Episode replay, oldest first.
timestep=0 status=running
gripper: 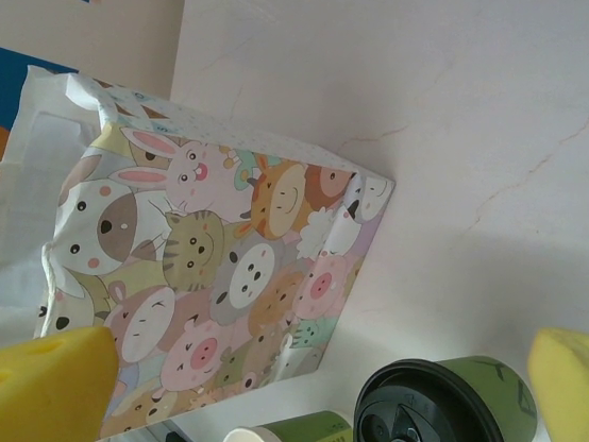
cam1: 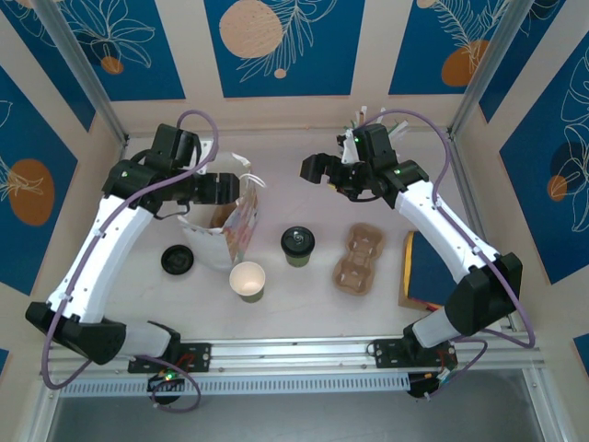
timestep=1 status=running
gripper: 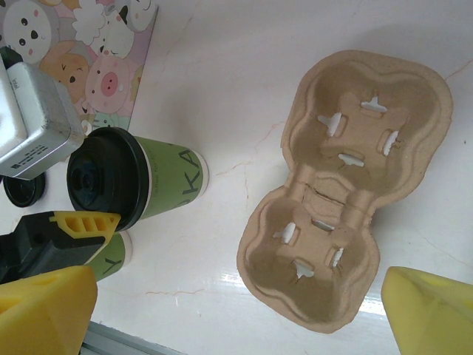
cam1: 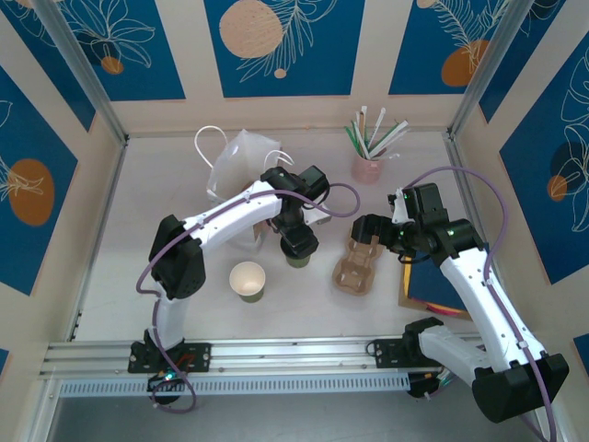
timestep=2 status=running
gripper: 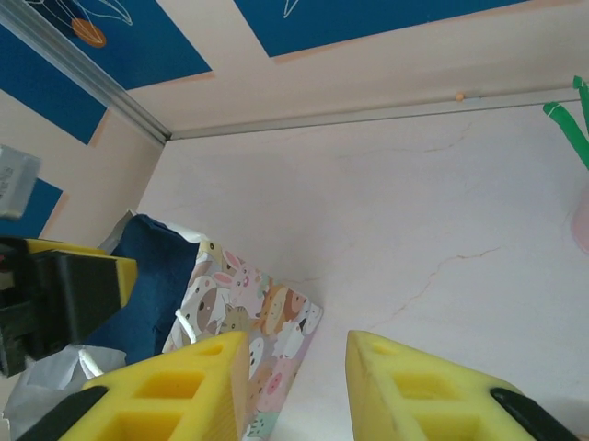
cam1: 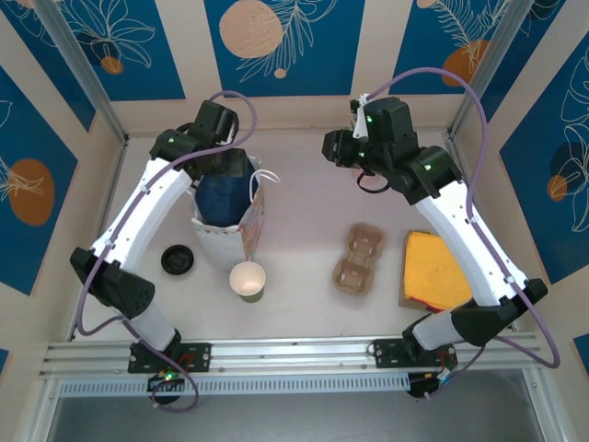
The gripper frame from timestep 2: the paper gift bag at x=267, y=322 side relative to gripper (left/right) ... left
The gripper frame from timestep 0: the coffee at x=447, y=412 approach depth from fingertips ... 2.7 inches
